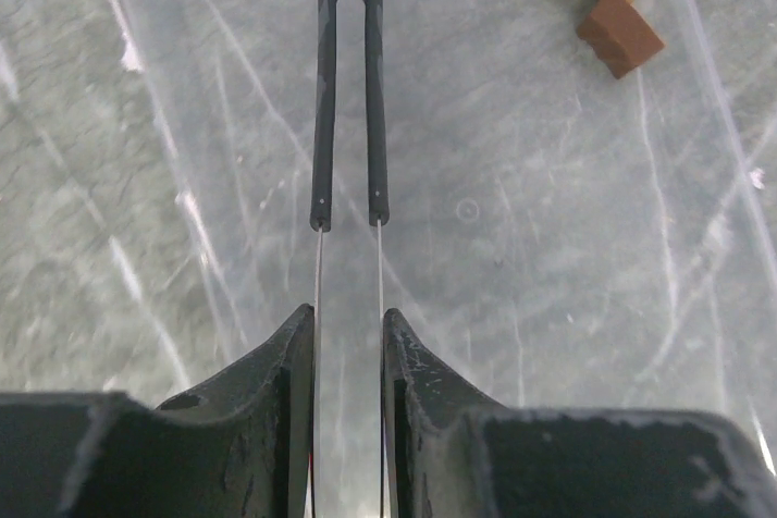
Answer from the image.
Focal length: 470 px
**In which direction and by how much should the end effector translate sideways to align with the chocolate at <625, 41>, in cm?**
11.8cm right

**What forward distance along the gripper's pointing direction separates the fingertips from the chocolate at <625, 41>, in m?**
0.127m

